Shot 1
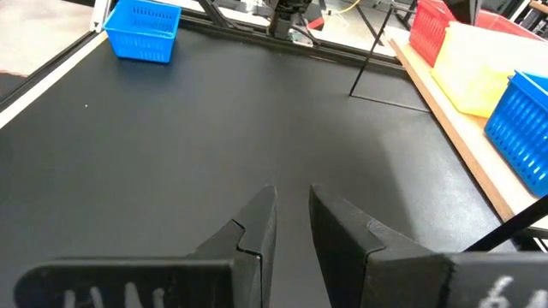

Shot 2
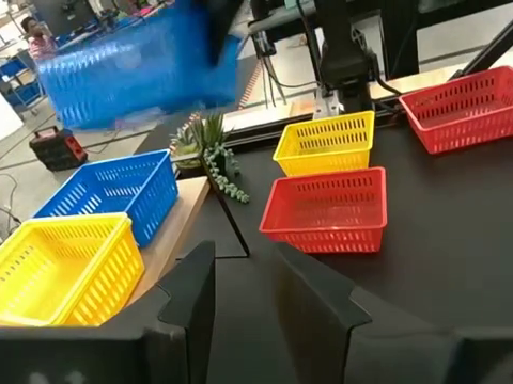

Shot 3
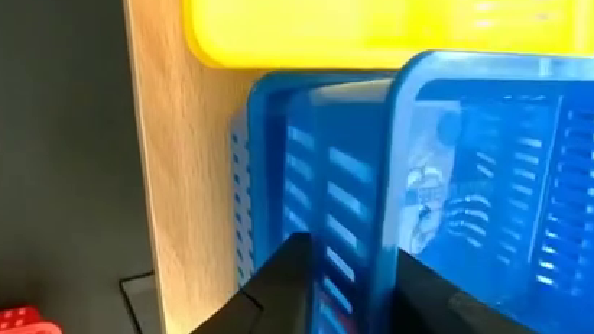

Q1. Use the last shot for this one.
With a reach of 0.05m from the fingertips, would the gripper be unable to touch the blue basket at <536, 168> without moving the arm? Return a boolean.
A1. True

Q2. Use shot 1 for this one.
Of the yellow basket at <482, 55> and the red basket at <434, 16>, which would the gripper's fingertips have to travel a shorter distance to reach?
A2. The yellow basket

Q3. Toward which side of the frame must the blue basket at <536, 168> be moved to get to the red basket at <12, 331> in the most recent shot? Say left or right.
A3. Left

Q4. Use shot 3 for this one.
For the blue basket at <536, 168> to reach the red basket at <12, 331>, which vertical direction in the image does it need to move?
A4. Down

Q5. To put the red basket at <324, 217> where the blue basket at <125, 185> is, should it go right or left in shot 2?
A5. Left

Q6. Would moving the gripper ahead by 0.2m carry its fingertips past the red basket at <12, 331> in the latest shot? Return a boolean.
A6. True

